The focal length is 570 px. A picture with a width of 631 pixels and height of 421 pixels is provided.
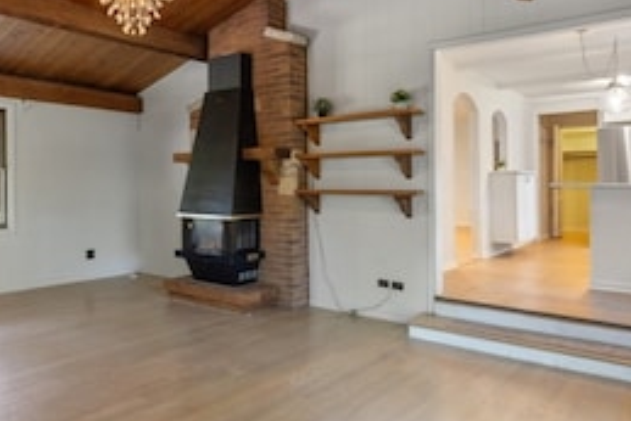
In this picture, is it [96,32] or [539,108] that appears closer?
[96,32]

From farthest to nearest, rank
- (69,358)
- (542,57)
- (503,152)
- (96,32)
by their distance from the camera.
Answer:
(503,152), (542,57), (96,32), (69,358)

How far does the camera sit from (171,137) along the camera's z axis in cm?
726

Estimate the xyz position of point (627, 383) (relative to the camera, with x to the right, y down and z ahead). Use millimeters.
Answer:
(1912, 1057, 3774)

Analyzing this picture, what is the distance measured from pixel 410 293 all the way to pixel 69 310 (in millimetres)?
3272

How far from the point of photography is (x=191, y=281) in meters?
6.06

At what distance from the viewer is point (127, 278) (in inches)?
287

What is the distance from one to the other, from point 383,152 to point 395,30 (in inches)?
43.6

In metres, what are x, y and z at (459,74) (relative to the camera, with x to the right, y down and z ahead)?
(1.77, -1.76, 7.27)

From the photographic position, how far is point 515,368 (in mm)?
4026

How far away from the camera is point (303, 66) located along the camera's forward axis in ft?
18.6

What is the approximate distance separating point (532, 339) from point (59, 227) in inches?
212

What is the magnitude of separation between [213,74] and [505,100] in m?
4.73

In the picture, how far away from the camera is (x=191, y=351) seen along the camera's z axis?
4.20 meters

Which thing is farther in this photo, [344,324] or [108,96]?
[108,96]

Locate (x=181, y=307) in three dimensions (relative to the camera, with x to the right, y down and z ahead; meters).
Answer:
(-1.36, 0.94, 5.59)

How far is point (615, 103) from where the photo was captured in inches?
234

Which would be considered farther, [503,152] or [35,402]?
[503,152]

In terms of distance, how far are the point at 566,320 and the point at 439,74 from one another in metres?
2.20

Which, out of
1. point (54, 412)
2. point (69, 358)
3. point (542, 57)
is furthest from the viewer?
point (542, 57)

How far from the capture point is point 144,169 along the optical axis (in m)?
7.54

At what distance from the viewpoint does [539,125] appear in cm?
968

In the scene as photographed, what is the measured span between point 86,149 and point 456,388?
543 cm
